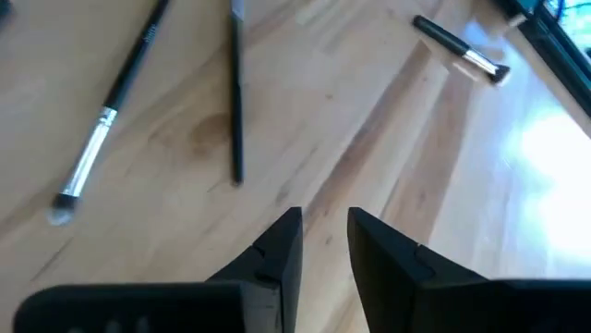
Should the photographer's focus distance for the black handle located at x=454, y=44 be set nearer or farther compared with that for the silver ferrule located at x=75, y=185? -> farther
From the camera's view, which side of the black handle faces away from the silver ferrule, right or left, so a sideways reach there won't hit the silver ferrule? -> right
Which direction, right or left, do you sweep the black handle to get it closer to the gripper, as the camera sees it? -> left
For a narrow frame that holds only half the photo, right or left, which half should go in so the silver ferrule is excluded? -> right
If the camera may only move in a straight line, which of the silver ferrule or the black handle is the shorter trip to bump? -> the silver ferrule
